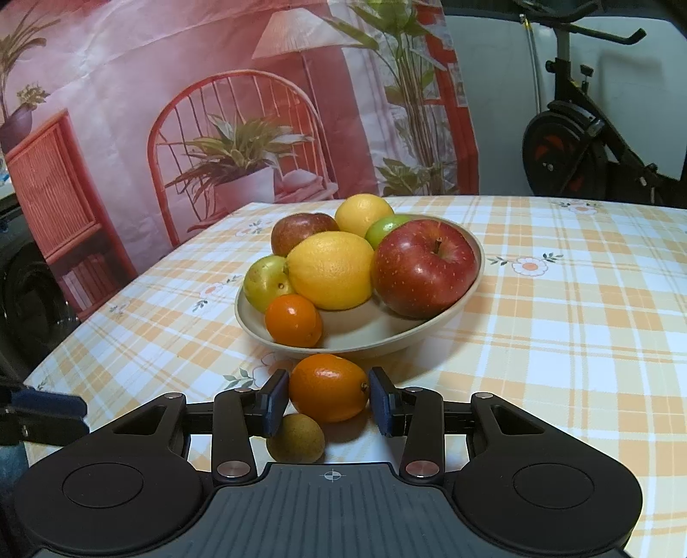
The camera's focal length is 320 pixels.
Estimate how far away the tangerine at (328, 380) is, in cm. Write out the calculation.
Real span ~ 3.1 cm
Opposite edges: (328, 354), (328, 422)
Span in pixels = 422 - 354 = 68 px
Distance from the camera = focal length * real span / span in pixels = 320 * 3.1 / 68 = 14.6 cm
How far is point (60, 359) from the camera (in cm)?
32.4
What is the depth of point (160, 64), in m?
0.477
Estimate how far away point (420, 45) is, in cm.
66.4
